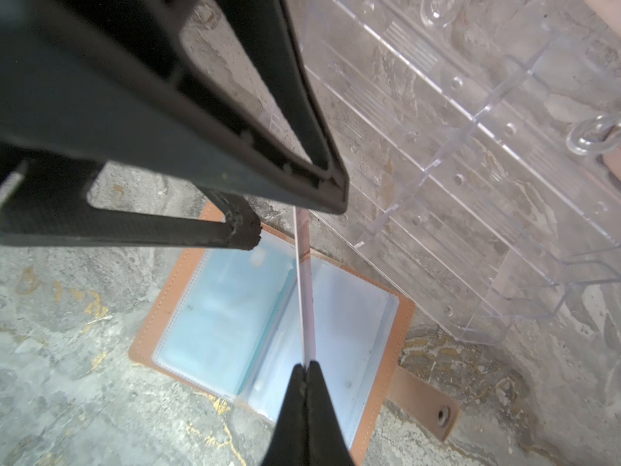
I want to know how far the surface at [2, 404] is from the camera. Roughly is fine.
The camera's distance to the surface at [2, 404] comes out to 15 centimeters.
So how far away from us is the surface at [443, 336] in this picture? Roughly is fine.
The distance between the lens and the surface at [443, 336] is 19 centimeters.
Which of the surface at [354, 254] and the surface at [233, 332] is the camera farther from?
Ranking the surface at [354, 254] and the surface at [233, 332] by depth, the farther comes out as the surface at [354, 254].
